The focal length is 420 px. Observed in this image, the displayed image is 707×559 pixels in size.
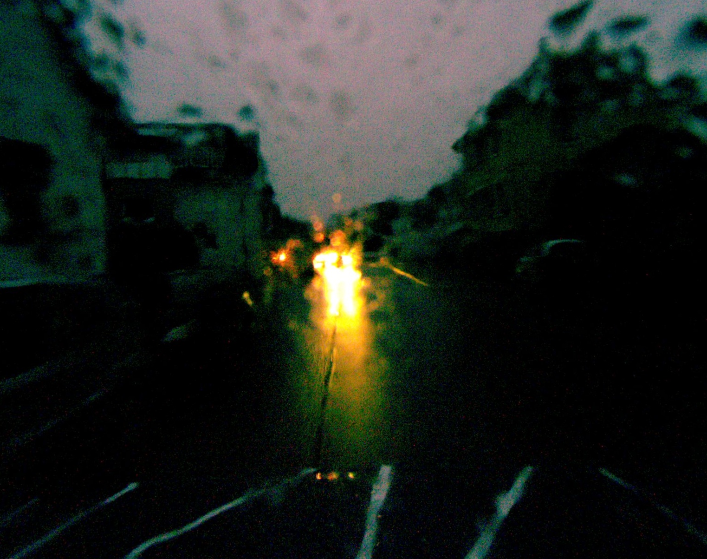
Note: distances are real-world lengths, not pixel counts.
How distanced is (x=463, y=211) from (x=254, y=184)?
550 inches

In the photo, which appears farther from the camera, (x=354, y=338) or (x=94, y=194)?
(x=94, y=194)

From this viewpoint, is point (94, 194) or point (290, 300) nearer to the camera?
point (94, 194)

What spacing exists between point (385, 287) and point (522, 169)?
764 centimetres

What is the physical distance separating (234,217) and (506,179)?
1648cm

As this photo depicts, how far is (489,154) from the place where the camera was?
66.9 feet

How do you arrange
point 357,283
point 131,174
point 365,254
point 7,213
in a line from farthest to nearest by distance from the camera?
point 365,254
point 131,174
point 357,283
point 7,213

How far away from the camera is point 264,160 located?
32192mm

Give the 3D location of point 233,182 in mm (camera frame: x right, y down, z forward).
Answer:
(-7112, -5926, 26103)

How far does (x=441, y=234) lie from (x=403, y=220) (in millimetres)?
30647

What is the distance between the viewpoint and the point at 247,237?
26.8 meters

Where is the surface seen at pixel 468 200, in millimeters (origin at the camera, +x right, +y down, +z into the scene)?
(7367, -4974, 25778)

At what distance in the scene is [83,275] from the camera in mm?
9096

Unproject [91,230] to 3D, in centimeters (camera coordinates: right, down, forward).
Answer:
(-544, -104, 938)

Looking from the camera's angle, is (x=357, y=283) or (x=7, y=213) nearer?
(x=7, y=213)

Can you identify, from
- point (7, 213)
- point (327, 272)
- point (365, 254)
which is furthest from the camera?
point (365, 254)

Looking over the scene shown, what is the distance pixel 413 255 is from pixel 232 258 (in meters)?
17.4

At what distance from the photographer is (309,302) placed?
14.8 metres

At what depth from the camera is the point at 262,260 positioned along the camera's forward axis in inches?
1233

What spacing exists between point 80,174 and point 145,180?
17.4 meters

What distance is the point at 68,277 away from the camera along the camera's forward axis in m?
8.65

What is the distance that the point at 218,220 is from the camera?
26.5m

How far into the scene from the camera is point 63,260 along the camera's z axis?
8494 mm
